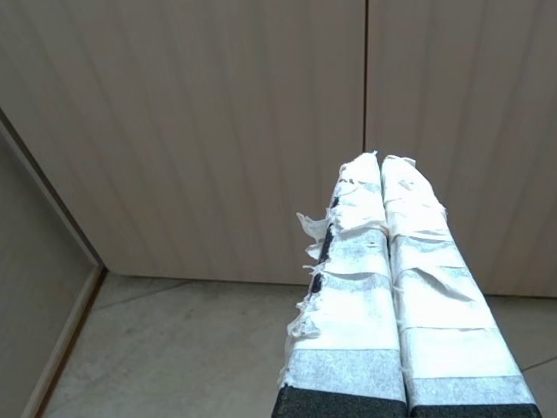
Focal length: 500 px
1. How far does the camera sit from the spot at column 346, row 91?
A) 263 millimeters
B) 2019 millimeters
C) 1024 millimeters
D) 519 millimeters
D) 519 millimeters
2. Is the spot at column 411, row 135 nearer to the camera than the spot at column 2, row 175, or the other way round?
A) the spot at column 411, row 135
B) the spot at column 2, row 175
A) the spot at column 411, row 135
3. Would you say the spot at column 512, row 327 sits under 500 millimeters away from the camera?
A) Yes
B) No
B) No
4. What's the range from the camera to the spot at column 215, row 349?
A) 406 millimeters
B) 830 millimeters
B) 830 millimeters
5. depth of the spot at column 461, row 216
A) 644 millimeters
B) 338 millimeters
A) 644 millimeters
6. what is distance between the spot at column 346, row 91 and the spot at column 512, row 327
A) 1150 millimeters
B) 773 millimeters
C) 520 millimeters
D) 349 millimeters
C) 520 millimeters
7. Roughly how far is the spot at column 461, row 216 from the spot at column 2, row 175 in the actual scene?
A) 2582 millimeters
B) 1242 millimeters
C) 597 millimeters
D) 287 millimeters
C) 597 millimeters
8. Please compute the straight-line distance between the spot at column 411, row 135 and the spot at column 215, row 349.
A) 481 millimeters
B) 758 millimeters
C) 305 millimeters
A) 481 millimeters
